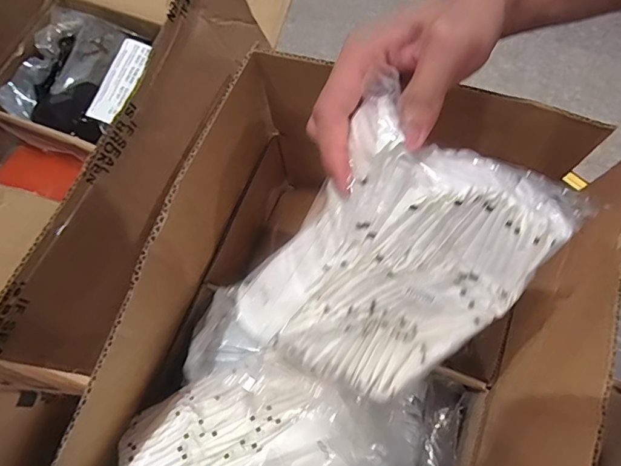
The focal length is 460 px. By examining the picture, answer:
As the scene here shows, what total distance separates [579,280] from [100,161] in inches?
13.29

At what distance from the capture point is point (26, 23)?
1.632 ft

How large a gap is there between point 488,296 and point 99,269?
0.257 m

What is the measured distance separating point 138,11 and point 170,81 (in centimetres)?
22.7

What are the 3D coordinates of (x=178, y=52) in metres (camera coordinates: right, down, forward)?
(-0.098, -0.134, 0.338)

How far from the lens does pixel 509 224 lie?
23.1 cm

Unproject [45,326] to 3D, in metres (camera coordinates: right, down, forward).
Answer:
(-0.173, 0.061, 0.298)

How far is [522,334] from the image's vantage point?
375mm

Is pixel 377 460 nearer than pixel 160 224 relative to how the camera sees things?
No

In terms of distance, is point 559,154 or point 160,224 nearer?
point 160,224

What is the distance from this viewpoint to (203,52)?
371 mm

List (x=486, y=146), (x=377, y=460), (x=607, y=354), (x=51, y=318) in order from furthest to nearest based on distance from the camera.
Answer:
1. (x=486, y=146)
2. (x=377, y=460)
3. (x=51, y=318)
4. (x=607, y=354)

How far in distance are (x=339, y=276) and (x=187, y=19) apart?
0.237 metres

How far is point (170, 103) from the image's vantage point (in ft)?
1.115

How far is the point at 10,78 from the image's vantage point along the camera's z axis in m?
0.489

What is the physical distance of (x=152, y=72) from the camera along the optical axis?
320 mm

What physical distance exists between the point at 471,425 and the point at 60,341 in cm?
33.7

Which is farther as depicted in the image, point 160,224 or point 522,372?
point 522,372

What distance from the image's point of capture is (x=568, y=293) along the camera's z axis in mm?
331

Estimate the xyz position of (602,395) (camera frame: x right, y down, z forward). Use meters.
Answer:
(0.167, 0.093, 0.261)

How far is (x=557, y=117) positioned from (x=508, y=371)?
0.203 meters

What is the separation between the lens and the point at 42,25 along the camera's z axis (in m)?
0.508

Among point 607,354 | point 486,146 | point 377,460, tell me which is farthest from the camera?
point 486,146
